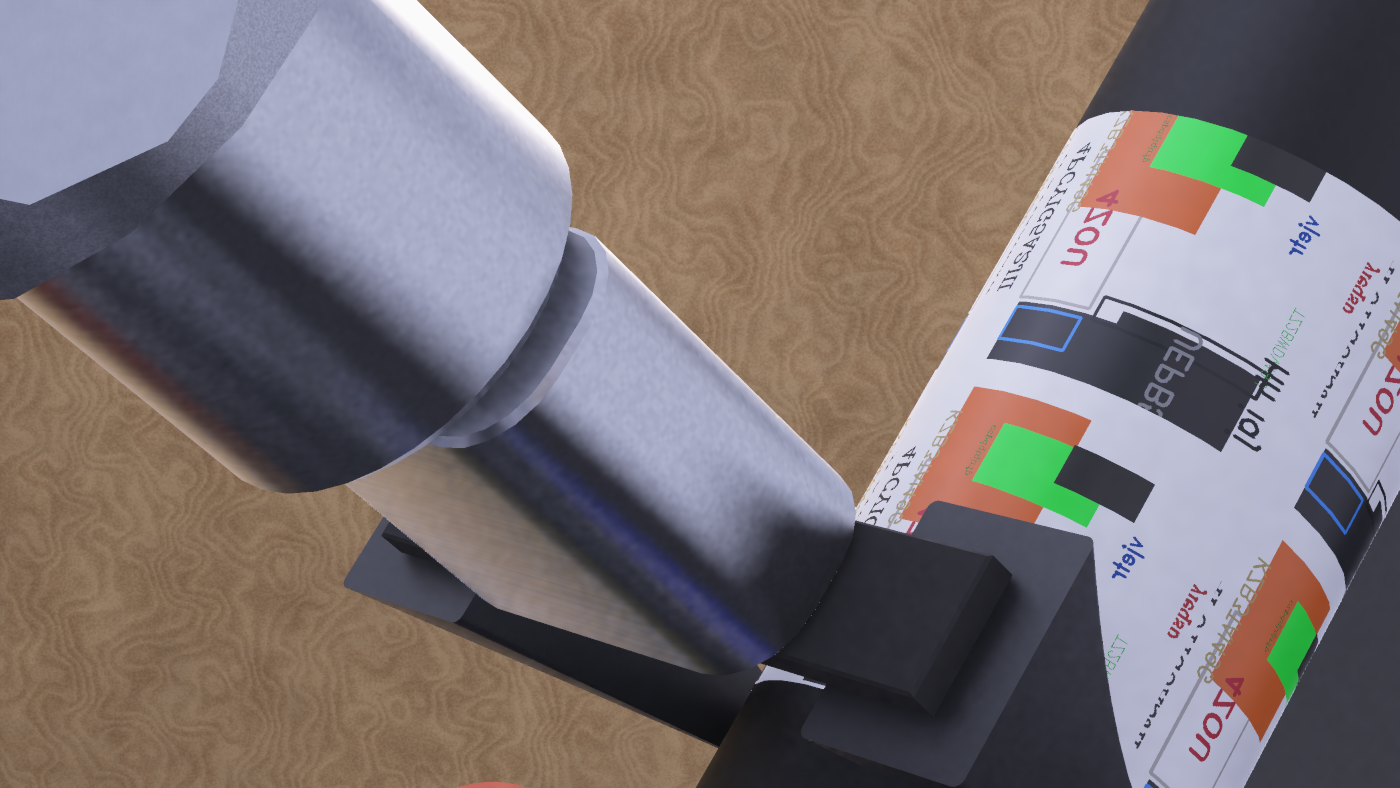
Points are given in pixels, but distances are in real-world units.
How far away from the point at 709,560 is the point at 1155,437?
3.96 inches

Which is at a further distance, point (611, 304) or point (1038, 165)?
point (1038, 165)

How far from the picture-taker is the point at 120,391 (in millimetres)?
1197

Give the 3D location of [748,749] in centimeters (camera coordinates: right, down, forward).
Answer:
(0.7, 5.5, 51.6)

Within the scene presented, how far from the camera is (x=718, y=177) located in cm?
117.4

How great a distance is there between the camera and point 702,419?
436 millimetres

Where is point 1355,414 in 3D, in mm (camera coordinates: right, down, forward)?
(103, 3, 525)

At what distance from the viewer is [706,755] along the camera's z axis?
126.6 cm

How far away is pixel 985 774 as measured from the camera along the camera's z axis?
0.438 meters

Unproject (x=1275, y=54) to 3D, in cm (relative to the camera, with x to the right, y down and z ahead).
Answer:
(9.2, -5.4, 53.6)

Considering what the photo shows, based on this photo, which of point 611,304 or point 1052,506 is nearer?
point 611,304

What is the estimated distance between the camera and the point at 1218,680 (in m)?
0.512

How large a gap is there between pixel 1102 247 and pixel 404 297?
0.158 metres

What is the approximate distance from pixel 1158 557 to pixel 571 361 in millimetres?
127

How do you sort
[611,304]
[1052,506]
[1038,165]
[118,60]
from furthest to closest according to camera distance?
[1038,165] → [1052,506] → [611,304] → [118,60]

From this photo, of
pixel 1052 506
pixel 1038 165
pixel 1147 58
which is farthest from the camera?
pixel 1038 165

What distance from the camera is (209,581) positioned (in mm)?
1229

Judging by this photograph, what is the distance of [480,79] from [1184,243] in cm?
14.6

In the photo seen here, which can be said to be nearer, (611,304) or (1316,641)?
(611,304)

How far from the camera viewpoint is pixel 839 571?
18.02 inches

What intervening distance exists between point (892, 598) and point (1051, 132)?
74.0 centimetres

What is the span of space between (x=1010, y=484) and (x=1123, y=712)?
39mm

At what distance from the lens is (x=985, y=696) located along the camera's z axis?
0.437 meters
